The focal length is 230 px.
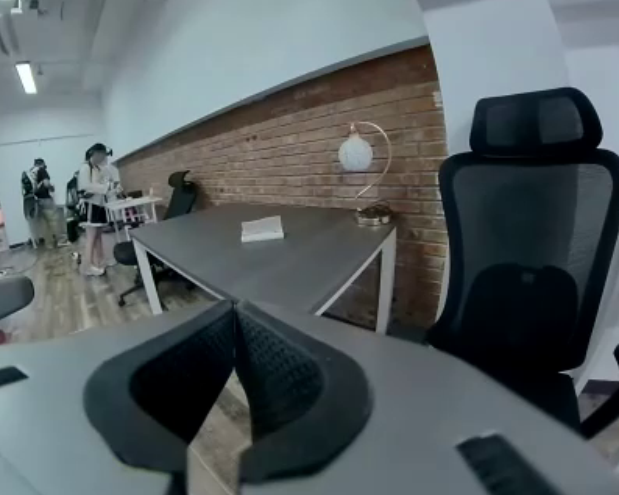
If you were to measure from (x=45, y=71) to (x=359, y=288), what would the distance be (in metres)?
5.12

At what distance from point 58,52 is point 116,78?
100.9cm

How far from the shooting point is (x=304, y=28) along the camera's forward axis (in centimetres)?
77.4

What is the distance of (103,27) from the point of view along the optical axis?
1.30m

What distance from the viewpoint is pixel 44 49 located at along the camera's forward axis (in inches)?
41.49

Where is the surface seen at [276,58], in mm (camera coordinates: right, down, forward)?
(-110, -904, 905)

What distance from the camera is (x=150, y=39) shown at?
1.40 metres

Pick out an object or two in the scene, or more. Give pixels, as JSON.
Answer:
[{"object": "glasses case", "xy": [262, 230]}]

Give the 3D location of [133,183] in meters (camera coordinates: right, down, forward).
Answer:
(-2.954, -0.986, 3.133)

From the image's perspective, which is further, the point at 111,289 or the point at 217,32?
the point at 111,289

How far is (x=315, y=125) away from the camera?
110.7 cm

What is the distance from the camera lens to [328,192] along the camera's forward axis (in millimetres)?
1222

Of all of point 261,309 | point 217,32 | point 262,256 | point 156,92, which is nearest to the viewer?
point 261,309

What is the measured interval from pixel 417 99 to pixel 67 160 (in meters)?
5.30

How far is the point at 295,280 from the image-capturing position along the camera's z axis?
61.2 centimetres

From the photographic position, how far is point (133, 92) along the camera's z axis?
192.1cm

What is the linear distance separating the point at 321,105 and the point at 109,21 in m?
3.01
